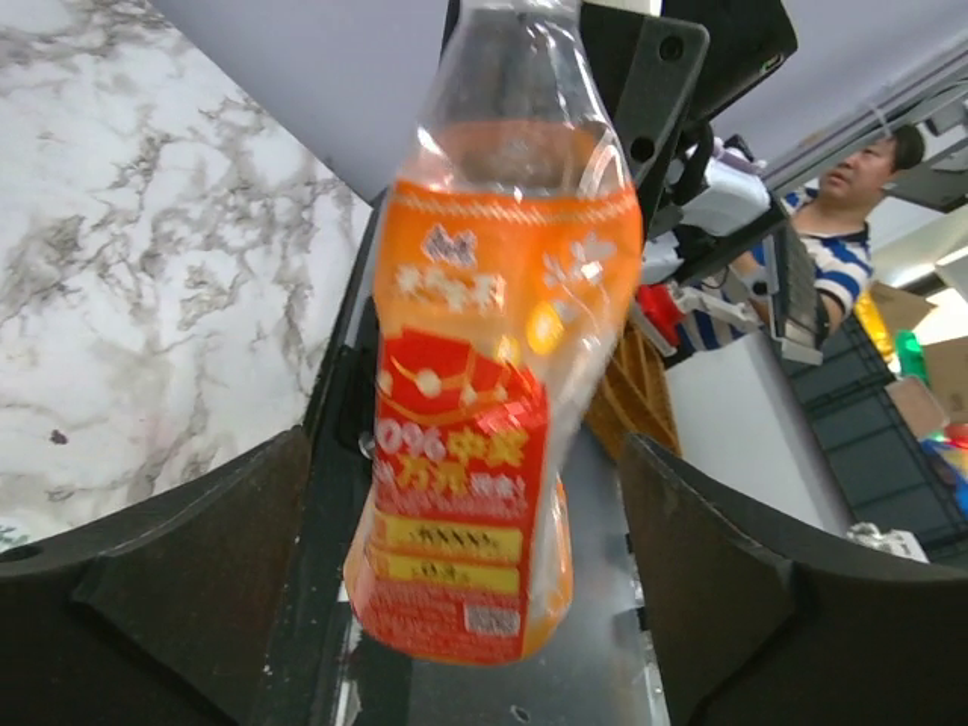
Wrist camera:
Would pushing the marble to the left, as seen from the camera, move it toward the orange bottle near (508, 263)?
No.
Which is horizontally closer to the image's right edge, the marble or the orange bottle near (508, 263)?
The orange bottle.
